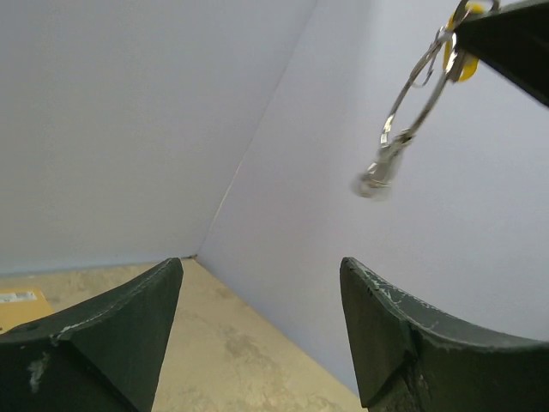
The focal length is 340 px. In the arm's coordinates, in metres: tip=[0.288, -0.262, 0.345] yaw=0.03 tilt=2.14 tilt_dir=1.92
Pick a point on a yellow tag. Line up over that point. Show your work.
Yellow tag: pixel (472, 62)
Spot straight below the gripper: below the image
Error right in the image: about 0.079 m
Error up in the image: about 0.097 m
Image right, in the arm's axes = (cos(yaw), sin(yaw)) = (cos(0.03), sin(0.03)) = (1.000, 0.030)
Image up, in the arm's axes = (-sin(yaw), cos(yaw)) = (-0.030, 1.000)
Move = error right * image right + error up * image up = 0.079 * (1.000, 0.030) + 0.097 * (-0.030, 1.000) = (0.076, 0.099) m
Goal = tip + move = (0.288, -0.262) + (0.076, 0.099) = (0.364, -0.163) m
Distance to move = sqrt(0.076^2 + 0.099^2) = 0.125 m
Lined up before the move (within 0.02 m)? 0.125 >= 0.02, so no
